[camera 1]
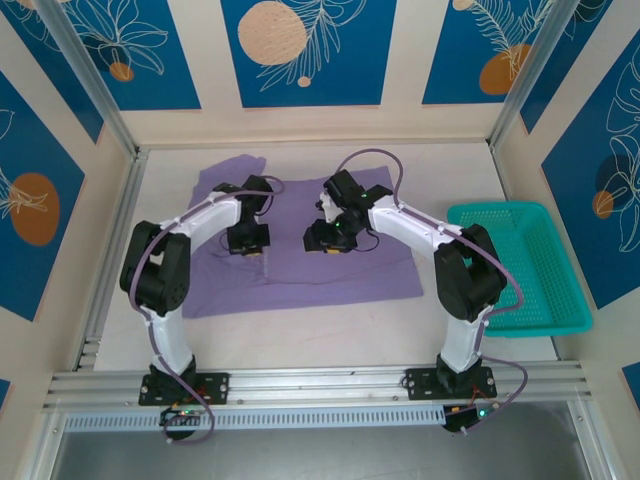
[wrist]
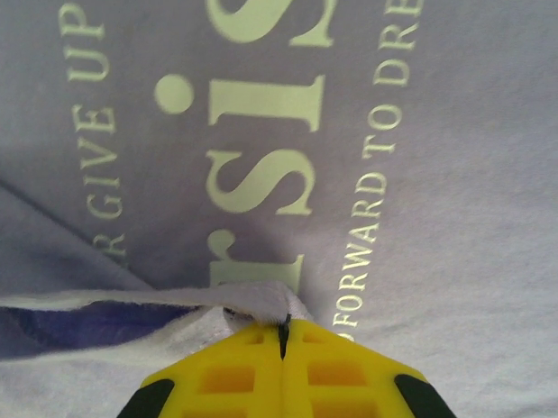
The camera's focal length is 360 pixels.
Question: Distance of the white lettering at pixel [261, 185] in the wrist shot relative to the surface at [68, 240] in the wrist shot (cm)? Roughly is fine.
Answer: 7

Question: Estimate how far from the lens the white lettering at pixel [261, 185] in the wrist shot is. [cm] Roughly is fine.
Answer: 11

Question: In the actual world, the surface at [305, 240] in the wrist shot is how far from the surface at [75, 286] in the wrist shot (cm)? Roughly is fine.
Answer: 8

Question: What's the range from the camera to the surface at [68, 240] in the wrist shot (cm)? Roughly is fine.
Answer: 12

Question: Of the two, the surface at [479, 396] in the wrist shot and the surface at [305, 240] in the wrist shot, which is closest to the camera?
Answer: surface at [305, 240] in the wrist shot

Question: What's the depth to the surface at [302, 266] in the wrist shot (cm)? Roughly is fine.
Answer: 12

